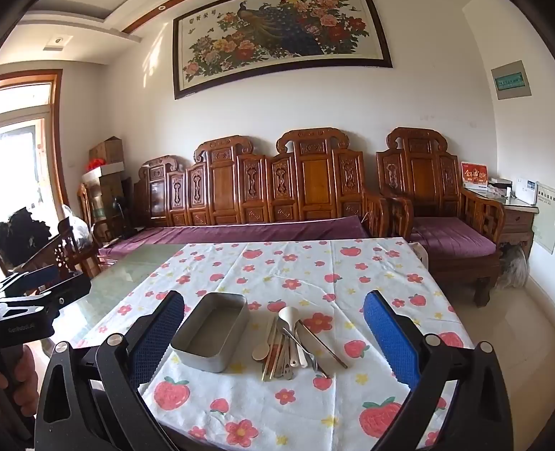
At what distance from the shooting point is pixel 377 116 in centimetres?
135.4

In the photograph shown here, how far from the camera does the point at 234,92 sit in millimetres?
1507

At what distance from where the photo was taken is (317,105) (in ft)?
4.69

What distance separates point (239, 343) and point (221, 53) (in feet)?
6.48

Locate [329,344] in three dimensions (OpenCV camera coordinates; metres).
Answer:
(0.111, 0.250, 0.408)

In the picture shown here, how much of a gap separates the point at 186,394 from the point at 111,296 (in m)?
0.56

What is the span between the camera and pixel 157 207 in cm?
185.9

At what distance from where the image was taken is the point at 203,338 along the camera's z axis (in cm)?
45.2

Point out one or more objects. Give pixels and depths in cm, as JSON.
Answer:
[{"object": "worktop", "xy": [312, 266], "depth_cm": 73.0}, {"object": "empty tin", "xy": [211, 336], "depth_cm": 45.9}, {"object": "utensils", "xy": [297, 345], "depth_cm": 41.1}]

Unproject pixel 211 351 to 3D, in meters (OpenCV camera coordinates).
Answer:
(-0.144, 0.277, 0.412)

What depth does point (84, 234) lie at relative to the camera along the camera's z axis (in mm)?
1451

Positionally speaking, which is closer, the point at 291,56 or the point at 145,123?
the point at 291,56

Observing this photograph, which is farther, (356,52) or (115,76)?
(115,76)

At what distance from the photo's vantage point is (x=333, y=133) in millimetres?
1429

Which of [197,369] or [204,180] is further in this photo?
[204,180]

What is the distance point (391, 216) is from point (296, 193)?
0.70 meters

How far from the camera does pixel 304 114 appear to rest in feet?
4.82

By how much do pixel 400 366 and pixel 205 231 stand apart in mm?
1601
